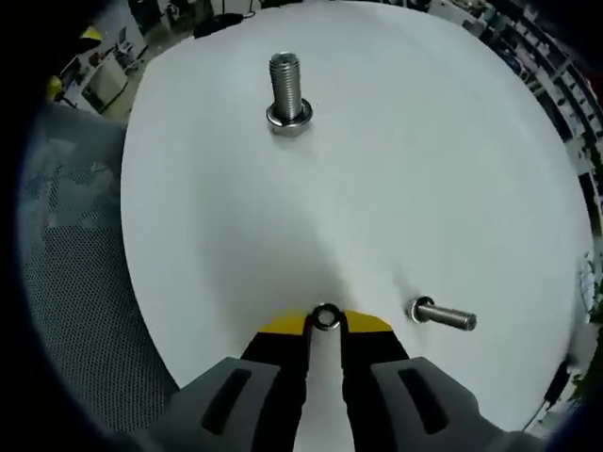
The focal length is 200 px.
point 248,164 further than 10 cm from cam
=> Yes.
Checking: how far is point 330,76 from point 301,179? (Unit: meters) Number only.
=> 0.134
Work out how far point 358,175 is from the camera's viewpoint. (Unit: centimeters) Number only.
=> 14.3
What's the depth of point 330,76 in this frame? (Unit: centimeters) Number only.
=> 17.1
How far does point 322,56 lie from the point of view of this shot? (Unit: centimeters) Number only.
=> 18.3
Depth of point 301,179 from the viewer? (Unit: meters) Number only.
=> 0.140
